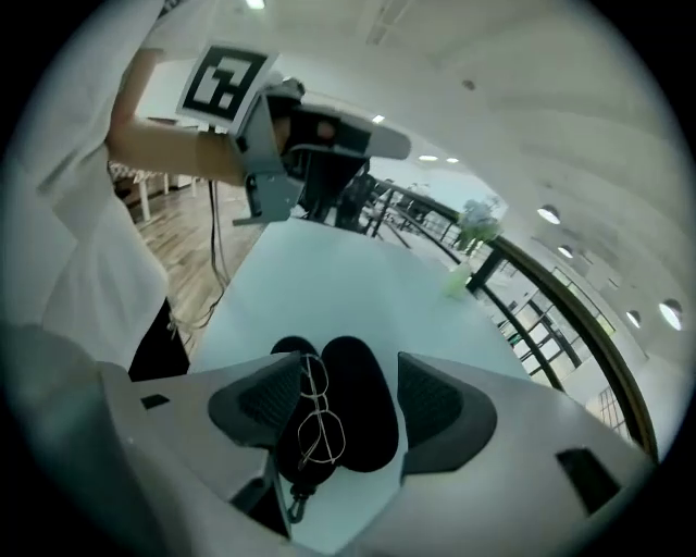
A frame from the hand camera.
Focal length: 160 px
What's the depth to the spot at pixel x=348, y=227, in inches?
57 inches.
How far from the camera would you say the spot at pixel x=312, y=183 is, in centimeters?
14 centimeters.
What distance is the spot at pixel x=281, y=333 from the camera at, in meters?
0.23 meters.
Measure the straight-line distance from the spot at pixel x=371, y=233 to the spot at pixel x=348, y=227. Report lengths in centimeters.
60 centimeters.
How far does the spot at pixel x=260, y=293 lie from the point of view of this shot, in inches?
11 inches.
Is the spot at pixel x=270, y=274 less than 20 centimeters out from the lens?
No.
